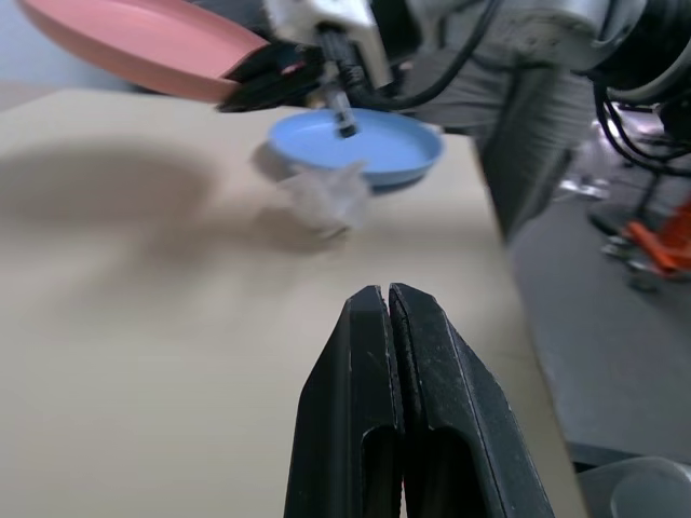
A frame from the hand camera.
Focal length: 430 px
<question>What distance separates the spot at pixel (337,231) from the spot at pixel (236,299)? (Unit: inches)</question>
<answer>~4.1 in.</answer>
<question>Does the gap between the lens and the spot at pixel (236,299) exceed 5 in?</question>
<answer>Yes.</answer>
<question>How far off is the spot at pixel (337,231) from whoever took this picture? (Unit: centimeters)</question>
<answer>~34.2 cm.</answer>
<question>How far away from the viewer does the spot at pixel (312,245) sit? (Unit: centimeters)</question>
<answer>~33.5 cm.</answer>
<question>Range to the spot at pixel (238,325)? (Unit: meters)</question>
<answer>~0.258 m.</answer>
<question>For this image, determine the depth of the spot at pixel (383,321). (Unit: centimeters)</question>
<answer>~7.6 cm.</answer>
